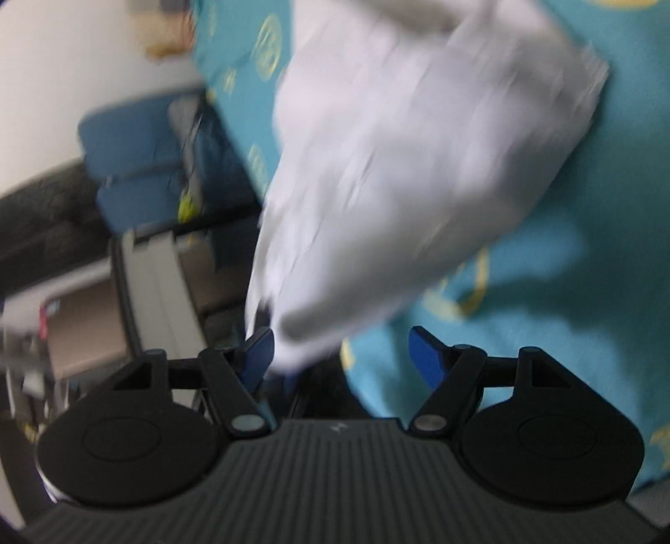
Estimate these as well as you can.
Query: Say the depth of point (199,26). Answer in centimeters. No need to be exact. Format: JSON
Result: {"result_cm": 56}
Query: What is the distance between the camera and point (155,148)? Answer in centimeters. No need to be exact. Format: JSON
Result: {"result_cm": 118}
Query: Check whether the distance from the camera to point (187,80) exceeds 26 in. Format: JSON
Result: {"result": true}
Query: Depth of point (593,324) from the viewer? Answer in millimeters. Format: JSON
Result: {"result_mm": 106}
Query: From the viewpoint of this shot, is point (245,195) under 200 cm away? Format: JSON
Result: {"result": true}
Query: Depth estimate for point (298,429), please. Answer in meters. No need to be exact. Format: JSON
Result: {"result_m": 0.05}
